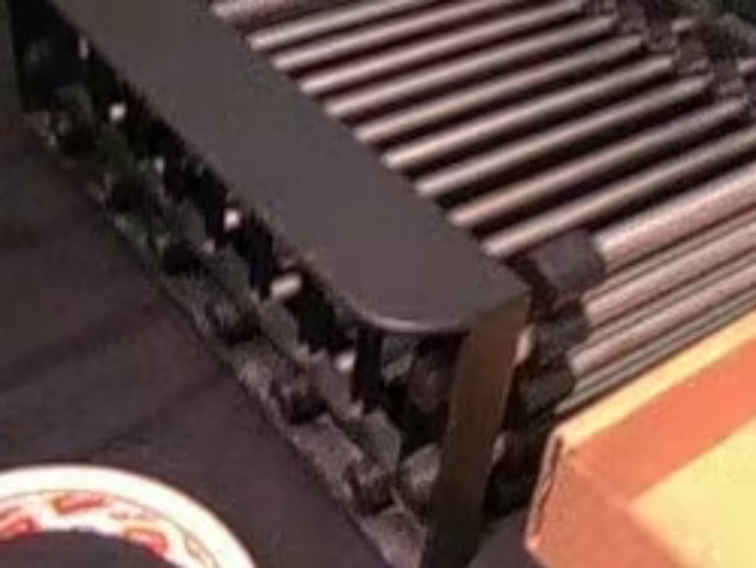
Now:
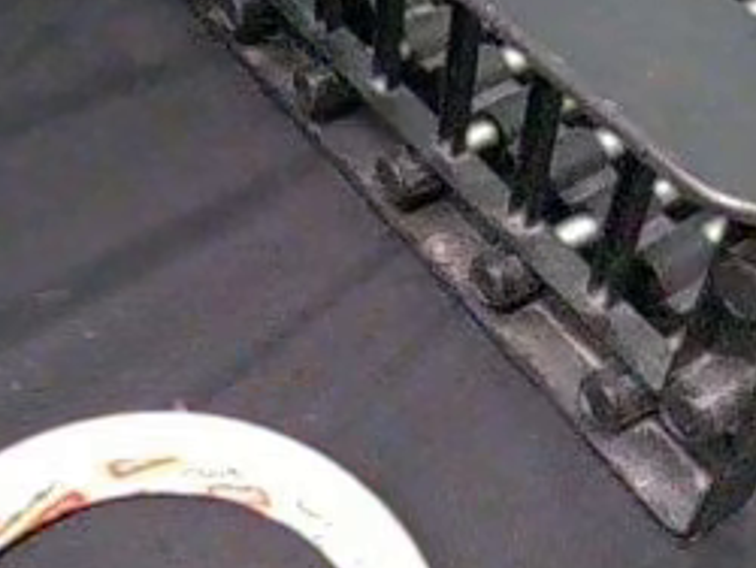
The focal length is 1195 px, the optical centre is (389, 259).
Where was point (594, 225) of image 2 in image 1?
[354, 353]
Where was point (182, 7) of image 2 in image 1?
[67, 182]
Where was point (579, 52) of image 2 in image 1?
[298, 222]
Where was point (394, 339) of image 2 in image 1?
[210, 442]
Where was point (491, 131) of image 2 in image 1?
[296, 282]
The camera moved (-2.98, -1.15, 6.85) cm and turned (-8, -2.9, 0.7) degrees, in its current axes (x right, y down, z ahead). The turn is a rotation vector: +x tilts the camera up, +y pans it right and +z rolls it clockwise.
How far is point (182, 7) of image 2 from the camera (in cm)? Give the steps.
Same point in image 1: (67, 182)
Lens distortion: small
With the camera's turn undone = (67, 182) rotated by (8, 2.9, -0.7) degrees = (124, 17)
Parallax in x = 124 - 182 = -58 px
Pixels from centre = 124 - 389 = -265 px
Depth = (focal length * move right - pixels from centre * move ahead) / parallax = (1195 * (-2.98) - (-265) * 6.85) / (-58) = (-3561.1 - (-1815.25)) / (-58) = -1745.85 / (-58) = 30.1 cm
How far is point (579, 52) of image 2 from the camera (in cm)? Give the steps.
Same point in image 1: (298, 222)
Lens distortion: small
With the camera's turn undone = (298, 222) rotated by (8, 2.9, -0.7) degrees = (356, 54)
Parallax in x = 356 - 579 = -223 px
Pixels from centre = 356 - 389 = -33 px
Depth = (focal length * move right - pixels from centre * move ahead) / parallax = (1195 * (-2.98) - (-33) * 6.85) / (-223) = (-3561.1 - (-226.05)) / (-223) = -3335.05 / (-223) = 15.0 cm
